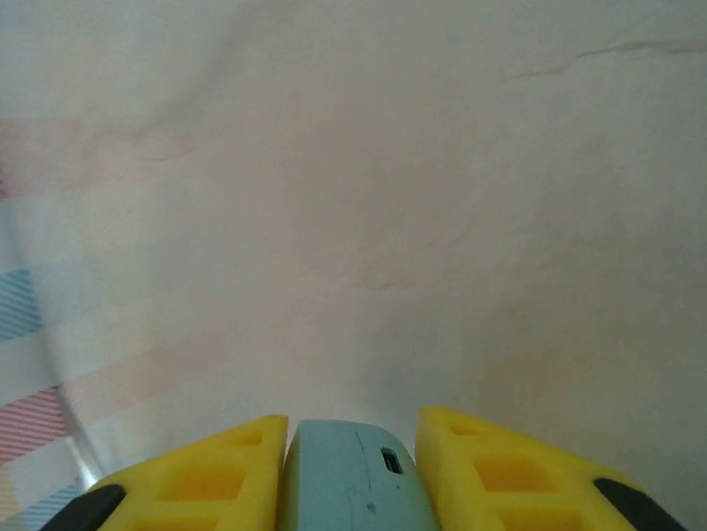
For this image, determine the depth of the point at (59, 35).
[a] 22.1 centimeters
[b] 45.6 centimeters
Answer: a
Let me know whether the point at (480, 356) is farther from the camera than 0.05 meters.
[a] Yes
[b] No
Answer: a
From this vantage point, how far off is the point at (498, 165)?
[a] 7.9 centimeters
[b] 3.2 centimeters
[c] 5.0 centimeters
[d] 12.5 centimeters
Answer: a
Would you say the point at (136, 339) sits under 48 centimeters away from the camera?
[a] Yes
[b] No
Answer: a
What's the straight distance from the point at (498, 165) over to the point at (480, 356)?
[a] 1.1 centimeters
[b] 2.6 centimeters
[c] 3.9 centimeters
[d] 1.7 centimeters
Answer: c
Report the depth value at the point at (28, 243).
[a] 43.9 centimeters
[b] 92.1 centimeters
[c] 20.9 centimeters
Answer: a
